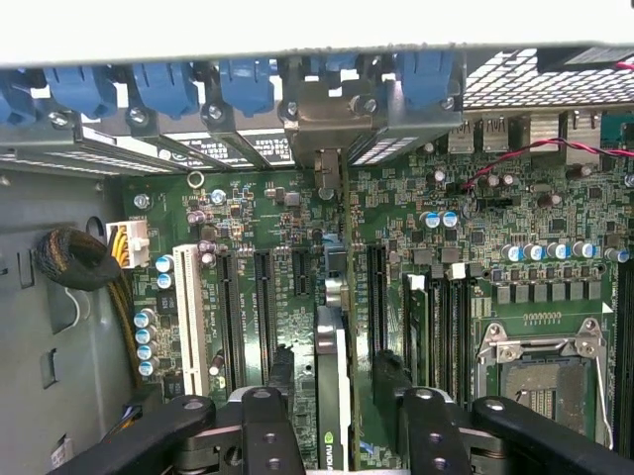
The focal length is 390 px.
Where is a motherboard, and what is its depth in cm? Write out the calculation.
Pixel: (485, 281)
Opposite edges: (138, 326), (618, 276)
Size in the image = sqrt((618 - 138)**2 + (326 - 276)**2) = 483 px
Actual size ~ 27.0 cm
Distance = focal length * actual size / size in the image = 390 * 27.0 / 483 = 21.8 cm
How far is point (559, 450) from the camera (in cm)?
8.2
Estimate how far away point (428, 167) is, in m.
0.21
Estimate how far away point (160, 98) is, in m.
0.09
